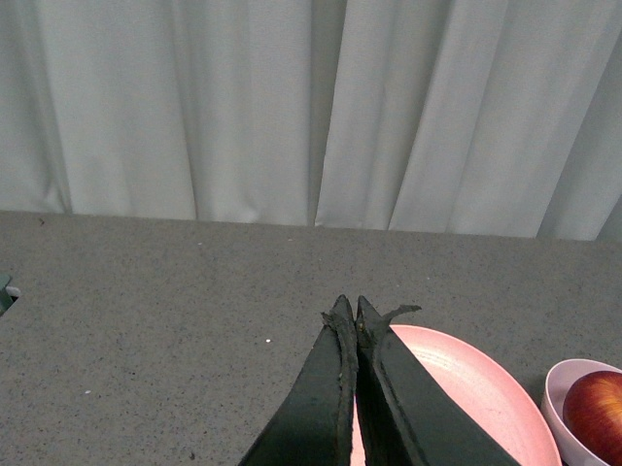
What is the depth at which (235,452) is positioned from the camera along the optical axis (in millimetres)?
339

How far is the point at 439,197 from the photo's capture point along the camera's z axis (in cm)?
62.6

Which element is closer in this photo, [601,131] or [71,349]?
[71,349]

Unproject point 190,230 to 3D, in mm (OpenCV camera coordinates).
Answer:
(-195, -13, 626)

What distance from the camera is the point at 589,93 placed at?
546 millimetres

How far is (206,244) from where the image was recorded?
59.9cm

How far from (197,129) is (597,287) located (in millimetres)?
644

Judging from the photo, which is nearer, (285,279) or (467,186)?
(285,279)

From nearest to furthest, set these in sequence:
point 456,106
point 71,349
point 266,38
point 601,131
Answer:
point 71,349 → point 266,38 → point 456,106 → point 601,131

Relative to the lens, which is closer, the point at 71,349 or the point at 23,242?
the point at 71,349

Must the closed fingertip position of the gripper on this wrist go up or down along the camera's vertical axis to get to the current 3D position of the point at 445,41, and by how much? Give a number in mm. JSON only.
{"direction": "up", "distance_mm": 269}

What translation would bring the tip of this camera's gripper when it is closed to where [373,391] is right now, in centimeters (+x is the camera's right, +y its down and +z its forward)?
(0.2, 1.2, -2.6)

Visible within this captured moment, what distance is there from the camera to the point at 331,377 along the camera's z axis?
70 mm

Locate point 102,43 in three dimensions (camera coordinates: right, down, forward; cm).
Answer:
(-27.1, -25.5, 50.1)

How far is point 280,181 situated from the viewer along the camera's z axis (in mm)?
614

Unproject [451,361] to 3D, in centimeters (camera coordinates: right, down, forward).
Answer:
(15.3, 13.4, 41.9)

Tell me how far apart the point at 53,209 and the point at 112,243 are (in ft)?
0.529

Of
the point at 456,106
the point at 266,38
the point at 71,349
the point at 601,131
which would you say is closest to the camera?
the point at 71,349

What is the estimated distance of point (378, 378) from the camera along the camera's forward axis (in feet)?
0.237

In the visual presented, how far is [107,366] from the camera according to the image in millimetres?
406

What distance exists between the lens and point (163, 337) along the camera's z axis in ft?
1.454

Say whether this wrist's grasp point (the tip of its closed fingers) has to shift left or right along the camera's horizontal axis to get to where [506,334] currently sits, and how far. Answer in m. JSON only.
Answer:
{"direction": "right", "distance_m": 0.236}

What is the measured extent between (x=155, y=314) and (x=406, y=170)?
1.345 ft

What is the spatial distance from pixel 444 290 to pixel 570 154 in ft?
1.063

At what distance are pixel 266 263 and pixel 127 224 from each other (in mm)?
248

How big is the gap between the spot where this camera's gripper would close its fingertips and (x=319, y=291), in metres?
0.425

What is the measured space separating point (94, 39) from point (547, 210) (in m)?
0.750
